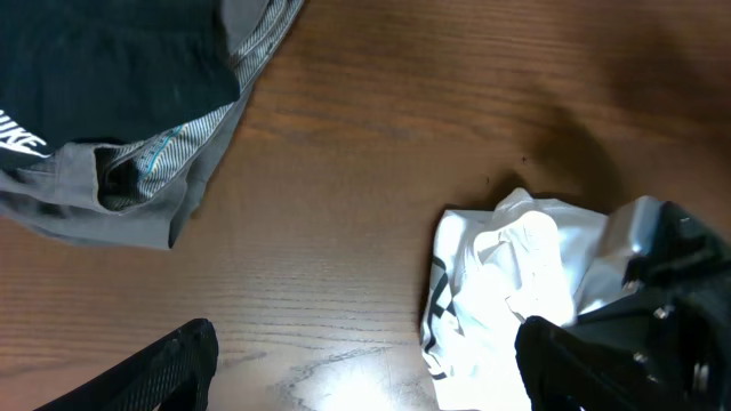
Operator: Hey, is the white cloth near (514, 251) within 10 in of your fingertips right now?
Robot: Yep.
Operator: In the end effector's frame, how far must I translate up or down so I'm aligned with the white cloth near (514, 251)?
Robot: 2.9 in down.
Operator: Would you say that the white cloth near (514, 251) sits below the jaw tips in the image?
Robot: Nope.
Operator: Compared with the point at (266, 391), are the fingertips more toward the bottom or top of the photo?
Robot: Top.
